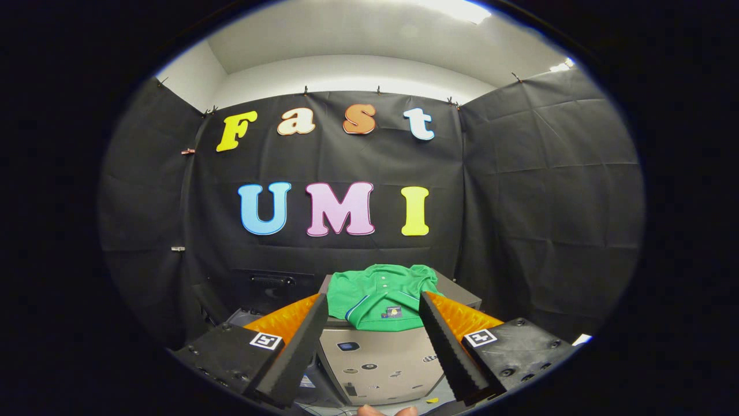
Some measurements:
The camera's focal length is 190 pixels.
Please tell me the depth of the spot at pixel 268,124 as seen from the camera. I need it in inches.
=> 36.4 inches.
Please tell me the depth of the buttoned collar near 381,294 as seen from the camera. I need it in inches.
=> 14.5 inches.
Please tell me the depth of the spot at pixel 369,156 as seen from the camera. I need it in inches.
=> 39.5 inches.
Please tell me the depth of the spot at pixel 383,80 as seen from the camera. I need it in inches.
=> 41.1 inches.
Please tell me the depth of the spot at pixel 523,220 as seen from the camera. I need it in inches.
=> 26.3 inches.
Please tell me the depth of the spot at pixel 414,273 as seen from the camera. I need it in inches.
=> 19.8 inches.
